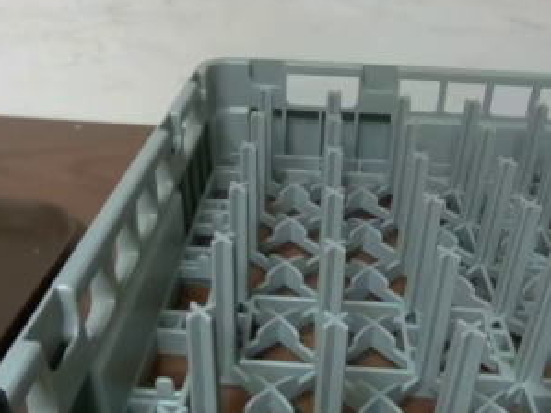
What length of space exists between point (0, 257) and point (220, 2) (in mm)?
301

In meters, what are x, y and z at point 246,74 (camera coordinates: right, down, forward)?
(-0.024, -0.108, 0.497)

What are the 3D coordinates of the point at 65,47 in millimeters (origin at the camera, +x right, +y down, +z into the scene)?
(-205, -156, 597)

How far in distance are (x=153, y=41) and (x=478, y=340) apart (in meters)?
0.461

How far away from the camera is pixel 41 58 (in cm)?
60.5

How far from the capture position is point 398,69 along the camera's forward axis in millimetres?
501

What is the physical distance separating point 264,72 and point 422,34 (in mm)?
165

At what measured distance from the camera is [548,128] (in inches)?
19.92

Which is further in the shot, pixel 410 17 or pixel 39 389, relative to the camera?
pixel 410 17

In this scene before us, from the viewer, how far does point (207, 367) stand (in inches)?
9.67

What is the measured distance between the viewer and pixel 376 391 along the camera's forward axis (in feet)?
0.957

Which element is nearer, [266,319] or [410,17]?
[266,319]

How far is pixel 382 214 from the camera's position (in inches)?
18.23

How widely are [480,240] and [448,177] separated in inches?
4.37

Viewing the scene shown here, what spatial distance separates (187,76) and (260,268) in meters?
0.267

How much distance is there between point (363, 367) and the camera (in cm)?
31.6

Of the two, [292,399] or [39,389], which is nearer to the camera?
[39,389]

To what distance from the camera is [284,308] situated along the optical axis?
36.3 cm

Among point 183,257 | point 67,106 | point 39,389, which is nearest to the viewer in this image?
point 39,389

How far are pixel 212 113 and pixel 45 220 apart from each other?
15.6 cm

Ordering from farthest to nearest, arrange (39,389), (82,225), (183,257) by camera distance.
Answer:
(82,225)
(183,257)
(39,389)

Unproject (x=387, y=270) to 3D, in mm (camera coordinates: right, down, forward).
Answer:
(75, 42, 396)

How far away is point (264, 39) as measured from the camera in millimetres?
573
